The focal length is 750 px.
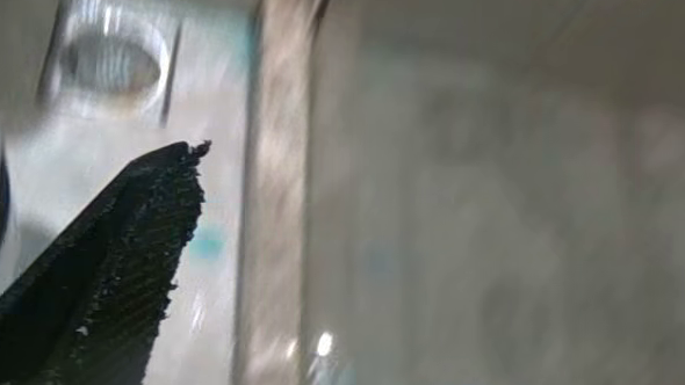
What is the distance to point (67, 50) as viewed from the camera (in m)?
0.656

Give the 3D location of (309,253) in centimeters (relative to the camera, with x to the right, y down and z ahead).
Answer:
(-2.5, 5.2, 62.9)

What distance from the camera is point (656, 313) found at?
2.322 feet

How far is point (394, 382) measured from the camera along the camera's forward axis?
0.600 m

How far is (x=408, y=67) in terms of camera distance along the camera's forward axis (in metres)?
0.755

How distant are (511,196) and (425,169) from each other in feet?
0.307

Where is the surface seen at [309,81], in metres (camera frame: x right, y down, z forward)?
(-0.027, -0.099, 0.692)

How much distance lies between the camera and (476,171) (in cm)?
73.0

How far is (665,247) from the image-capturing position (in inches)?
29.73

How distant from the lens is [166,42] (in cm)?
69.0

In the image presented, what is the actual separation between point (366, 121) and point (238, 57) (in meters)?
0.131

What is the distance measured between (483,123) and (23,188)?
0.426 m

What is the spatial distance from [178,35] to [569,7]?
1.163ft

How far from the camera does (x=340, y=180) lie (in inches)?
26.52

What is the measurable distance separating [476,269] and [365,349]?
0.449 feet

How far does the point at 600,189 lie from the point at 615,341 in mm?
169

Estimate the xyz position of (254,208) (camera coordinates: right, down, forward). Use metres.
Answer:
(-0.067, 0.014, 0.609)

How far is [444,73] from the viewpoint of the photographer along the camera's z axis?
76.9 centimetres
